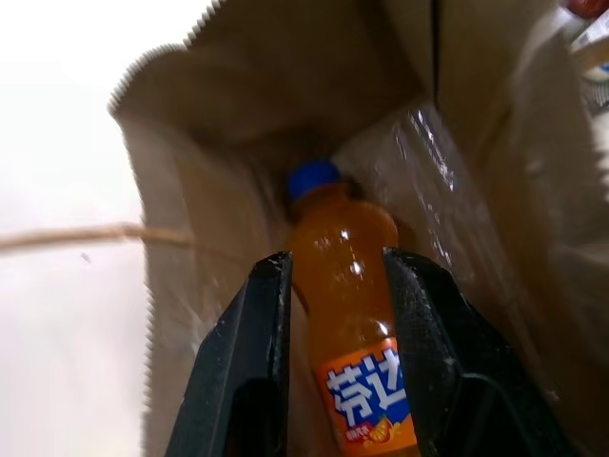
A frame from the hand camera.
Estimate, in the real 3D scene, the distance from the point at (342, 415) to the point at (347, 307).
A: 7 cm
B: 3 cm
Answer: B
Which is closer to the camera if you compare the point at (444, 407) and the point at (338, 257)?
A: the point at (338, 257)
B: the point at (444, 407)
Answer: B
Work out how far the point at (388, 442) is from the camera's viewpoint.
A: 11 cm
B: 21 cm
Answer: A
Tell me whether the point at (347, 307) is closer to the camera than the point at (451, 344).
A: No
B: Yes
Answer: A
